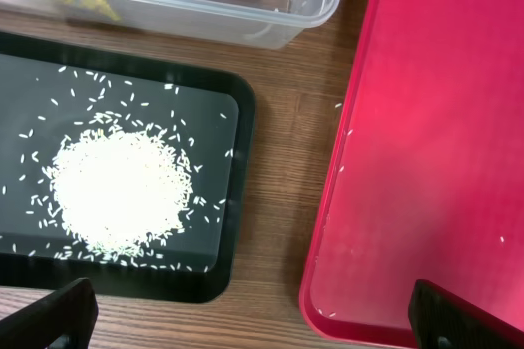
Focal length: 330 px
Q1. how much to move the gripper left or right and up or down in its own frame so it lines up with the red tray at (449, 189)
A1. 197 millimeters to the right / 79 millimeters down

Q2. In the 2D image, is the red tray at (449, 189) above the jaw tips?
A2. yes

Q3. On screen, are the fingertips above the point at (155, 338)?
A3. yes

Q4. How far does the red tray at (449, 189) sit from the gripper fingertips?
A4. 305 millimeters

